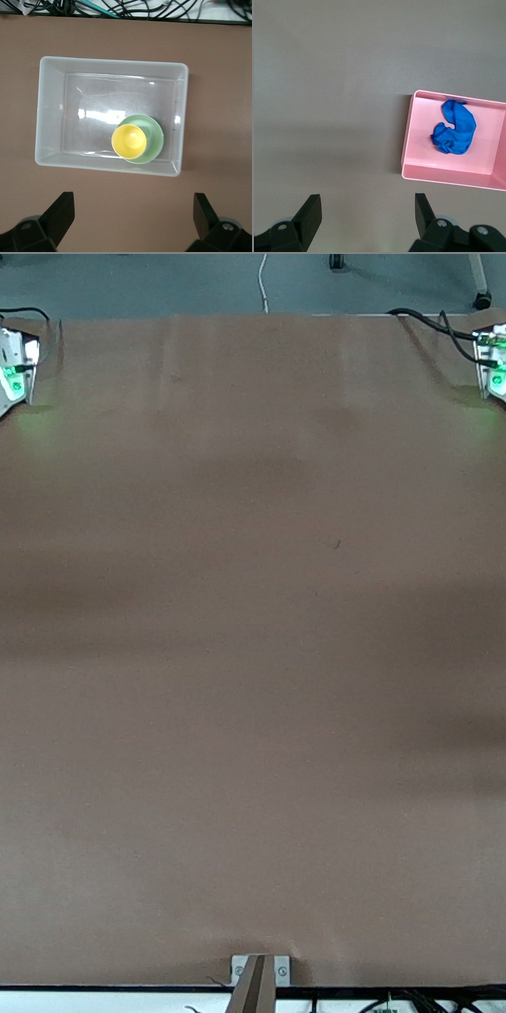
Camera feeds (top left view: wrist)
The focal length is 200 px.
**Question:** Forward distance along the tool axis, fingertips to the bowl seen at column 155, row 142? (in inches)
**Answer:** Approx. 12.5 in.

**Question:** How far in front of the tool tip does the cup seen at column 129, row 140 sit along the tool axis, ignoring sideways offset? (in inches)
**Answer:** Approx. 11.2 in.

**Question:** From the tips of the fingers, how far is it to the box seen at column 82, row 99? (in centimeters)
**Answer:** Approx. 43.0 cm.

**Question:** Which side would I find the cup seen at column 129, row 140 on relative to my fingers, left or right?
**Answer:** Left.

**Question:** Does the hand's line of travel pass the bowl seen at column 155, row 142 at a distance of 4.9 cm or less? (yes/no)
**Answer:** Yes.

